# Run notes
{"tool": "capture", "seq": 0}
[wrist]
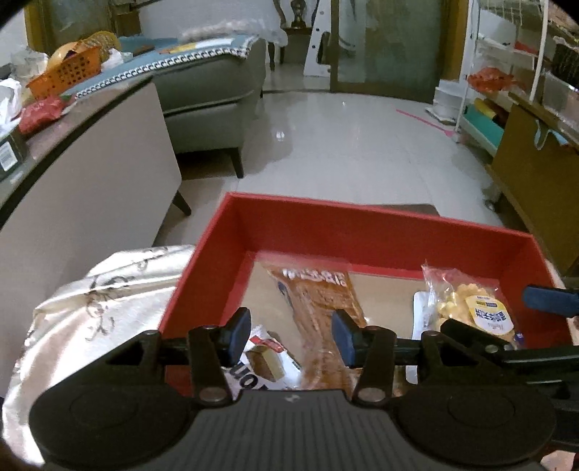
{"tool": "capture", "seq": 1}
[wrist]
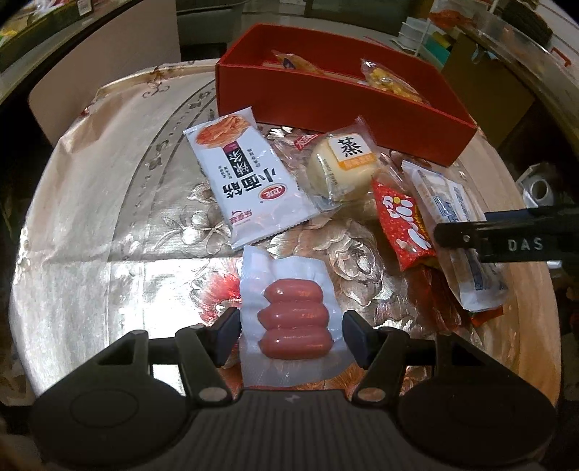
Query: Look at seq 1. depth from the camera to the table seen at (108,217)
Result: 19.6 centimeters
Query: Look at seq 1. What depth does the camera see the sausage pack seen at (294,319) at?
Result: 14.1 centimeters
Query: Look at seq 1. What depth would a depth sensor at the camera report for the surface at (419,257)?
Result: 18.7 centimeters
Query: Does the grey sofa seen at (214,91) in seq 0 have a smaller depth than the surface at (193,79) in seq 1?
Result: no
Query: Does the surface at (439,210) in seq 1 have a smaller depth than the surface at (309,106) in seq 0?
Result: yes
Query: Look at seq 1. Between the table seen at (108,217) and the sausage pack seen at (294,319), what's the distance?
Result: 18.2 centimeters
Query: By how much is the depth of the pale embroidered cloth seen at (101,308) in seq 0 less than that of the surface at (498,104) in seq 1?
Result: 28.1 centimeters
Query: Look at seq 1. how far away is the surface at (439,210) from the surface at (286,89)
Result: 17.5 centimeters
